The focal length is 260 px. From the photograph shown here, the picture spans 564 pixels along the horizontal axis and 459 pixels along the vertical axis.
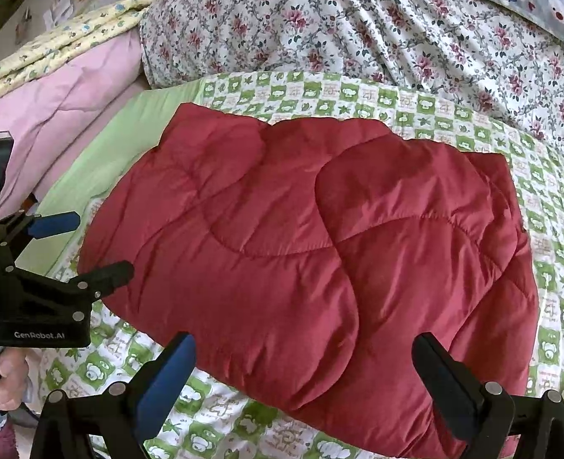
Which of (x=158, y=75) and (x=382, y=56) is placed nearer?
(x=382, y=56)

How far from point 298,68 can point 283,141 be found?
0.38 meters

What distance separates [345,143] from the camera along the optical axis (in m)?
0.25

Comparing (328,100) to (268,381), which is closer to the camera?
(268,381)

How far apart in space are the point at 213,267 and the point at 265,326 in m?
0.06

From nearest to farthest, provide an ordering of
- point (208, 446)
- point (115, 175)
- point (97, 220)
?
point (208, 446), point (97, 220), point (115, 175)

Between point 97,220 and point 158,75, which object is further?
point 158,75

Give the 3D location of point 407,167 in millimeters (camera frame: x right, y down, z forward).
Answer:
(106, -56, 200)

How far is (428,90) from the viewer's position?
1.407ft

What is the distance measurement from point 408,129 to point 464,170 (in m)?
0.27

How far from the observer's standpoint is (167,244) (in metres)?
0.21

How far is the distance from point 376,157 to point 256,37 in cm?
48.7

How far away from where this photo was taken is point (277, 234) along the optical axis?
0.19 metres

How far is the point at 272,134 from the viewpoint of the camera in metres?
0.29

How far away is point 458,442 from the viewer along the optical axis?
91 mm

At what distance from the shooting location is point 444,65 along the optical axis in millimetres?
369

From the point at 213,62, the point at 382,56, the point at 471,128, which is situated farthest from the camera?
the point at 213,62

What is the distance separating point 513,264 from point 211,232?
0.823ft

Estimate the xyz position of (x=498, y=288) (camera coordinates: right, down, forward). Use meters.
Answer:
(0.161, 0.039, 0.139)

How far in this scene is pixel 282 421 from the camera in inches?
6.93

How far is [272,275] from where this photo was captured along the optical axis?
17.0 cm

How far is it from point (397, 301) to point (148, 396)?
142mm

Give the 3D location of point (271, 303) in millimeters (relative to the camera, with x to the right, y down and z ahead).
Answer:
(-7, 47, 161)
